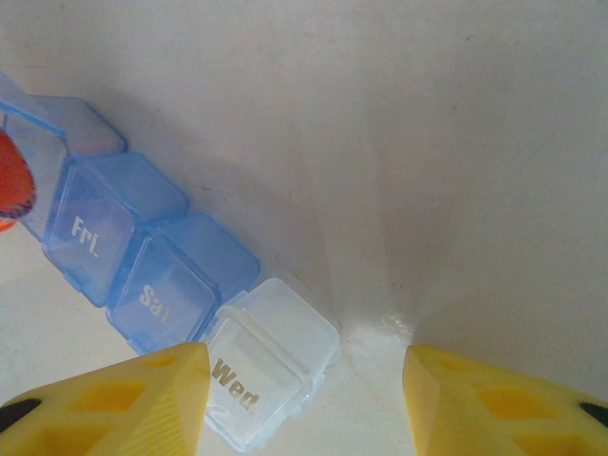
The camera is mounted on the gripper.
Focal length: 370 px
Q1. Say whether the translucent blue plastic compartment box at (108, 197) is less than 90mm from the pincer tips. Return JSON.
A1. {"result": true}

Q2. How far left or right of the fingertips is the pill box at (271, 346)? [millimetres] Return JSON. Use signs: + is left.
A2. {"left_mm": 8}

Q3. In the tool frame, where vertically is the pill box at (271, 346) compared with the gripper's line of pointing? [millimetres] Return JSON. Count up as positive.
A3. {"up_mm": 9}

